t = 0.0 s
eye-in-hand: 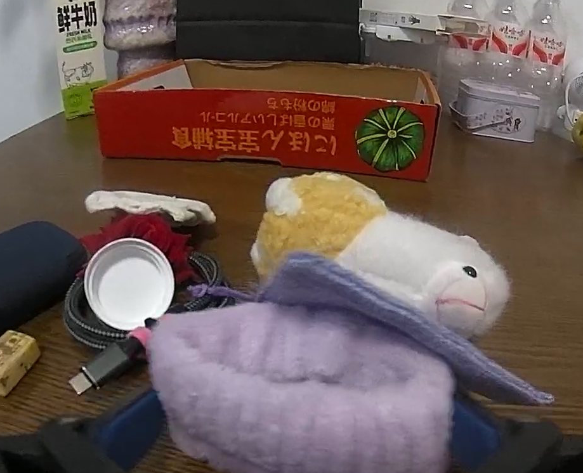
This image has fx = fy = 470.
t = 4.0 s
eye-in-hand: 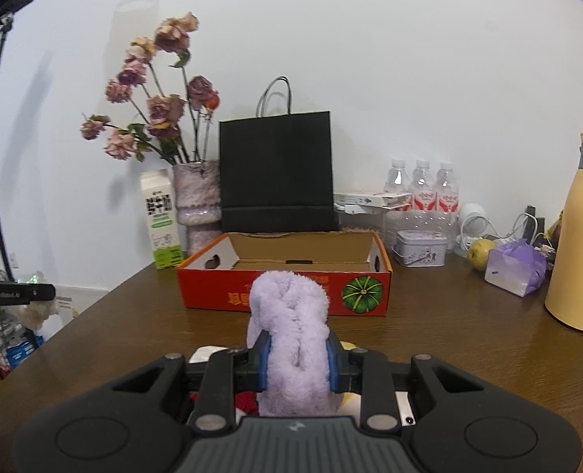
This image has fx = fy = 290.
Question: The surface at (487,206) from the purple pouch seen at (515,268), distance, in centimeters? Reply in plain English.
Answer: Close to 29 cm.

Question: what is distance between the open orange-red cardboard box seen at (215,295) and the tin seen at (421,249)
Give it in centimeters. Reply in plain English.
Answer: Around 42 cm, point to point.

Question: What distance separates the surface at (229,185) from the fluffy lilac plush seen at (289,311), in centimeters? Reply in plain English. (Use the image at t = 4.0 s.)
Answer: Estimated: 54 cm.

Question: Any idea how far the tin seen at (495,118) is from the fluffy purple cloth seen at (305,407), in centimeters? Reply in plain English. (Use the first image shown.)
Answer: I'd say 56 cm.

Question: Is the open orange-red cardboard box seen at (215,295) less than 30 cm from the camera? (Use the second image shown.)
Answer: Nope.

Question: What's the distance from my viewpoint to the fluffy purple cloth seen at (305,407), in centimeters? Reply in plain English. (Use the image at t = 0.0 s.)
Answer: Close to 11 cm.

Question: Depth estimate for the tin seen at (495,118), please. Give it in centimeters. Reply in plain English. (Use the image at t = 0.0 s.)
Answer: 56 cm.

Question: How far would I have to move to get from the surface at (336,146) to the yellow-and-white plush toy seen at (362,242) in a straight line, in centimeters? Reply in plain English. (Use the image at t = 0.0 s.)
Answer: approx 22 cm

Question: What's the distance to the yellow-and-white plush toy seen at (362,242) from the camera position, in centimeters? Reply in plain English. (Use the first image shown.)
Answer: Depth: 20 cm.

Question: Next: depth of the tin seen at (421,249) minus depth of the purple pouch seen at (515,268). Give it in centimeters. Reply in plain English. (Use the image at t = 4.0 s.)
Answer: Approximately 15 cm.

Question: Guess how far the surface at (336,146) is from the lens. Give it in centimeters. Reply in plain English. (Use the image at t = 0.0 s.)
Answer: 41 cm, roughly.

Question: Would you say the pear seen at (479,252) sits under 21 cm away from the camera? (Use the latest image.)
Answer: Nope.

